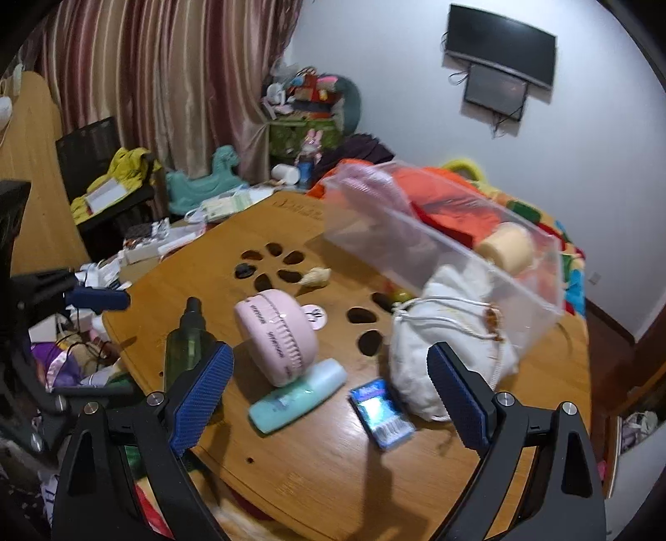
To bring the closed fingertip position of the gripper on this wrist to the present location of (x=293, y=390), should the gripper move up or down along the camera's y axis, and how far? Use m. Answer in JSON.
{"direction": "down", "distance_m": 0.037}

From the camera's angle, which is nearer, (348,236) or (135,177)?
(348,236)

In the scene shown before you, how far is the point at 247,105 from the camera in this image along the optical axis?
1541 mm

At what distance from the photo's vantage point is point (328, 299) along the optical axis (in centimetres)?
23.2

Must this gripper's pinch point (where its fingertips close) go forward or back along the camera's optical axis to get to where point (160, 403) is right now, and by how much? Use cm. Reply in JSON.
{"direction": "back", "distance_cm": 6.7}

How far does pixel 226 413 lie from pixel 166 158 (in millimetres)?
1752

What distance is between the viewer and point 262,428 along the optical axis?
0.443 feet

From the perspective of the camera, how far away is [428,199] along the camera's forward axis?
0.336 metres

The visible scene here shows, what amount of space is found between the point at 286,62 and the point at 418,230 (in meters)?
2.334

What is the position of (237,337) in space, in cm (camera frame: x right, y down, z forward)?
(-7.3, 4.9, 19.5)

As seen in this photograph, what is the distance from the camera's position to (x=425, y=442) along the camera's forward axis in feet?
0.462

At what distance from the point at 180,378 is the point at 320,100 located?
6.276 feet

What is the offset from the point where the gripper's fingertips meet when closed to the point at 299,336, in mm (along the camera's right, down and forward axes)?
(-17, -3, 12)

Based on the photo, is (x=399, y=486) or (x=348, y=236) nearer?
(x=399, y=486)

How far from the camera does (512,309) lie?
0.537ft

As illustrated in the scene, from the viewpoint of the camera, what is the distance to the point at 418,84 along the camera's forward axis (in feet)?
4.336

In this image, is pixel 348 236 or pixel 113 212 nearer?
pixel 348 236

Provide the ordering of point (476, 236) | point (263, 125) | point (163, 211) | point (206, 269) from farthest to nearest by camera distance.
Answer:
point (263, 125)
point (163, 211)
point (476, 236)
point (206, 269)

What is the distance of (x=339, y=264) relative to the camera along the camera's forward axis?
0.268 meters

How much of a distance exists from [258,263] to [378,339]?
14.5 cm

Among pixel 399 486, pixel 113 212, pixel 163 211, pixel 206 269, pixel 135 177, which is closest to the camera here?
pixel 399 486

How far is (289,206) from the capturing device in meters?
0.356

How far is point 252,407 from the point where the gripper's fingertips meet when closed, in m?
0.068

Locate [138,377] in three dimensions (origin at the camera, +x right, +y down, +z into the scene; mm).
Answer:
(-154, 82, 156)

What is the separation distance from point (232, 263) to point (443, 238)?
20.8cm

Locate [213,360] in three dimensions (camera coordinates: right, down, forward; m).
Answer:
(-0.045, 0.033, 0.091)

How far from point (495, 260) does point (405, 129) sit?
5.709ft
